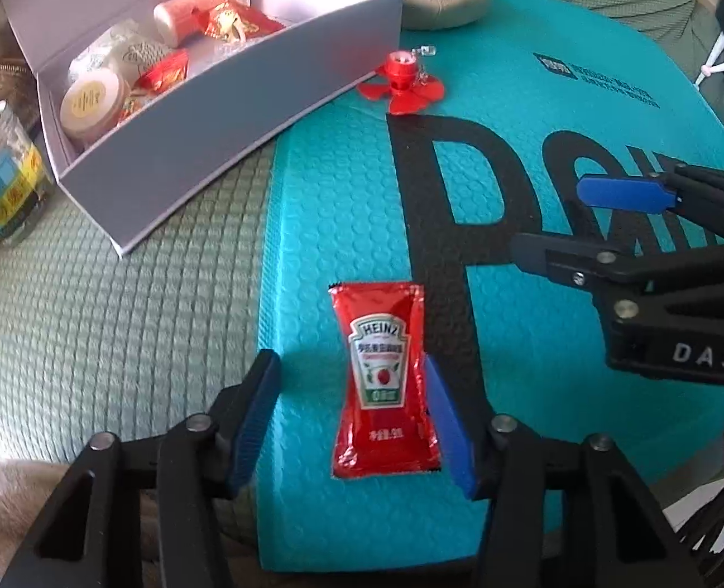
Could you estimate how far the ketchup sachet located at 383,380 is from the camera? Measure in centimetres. 11.5 cm
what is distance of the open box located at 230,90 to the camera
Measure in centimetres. 12.9 cm
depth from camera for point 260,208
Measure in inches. 6.1 in
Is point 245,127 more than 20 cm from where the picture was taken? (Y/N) N
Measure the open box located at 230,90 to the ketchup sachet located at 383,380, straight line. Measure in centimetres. 14.1 cm
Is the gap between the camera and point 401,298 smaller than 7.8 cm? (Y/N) N
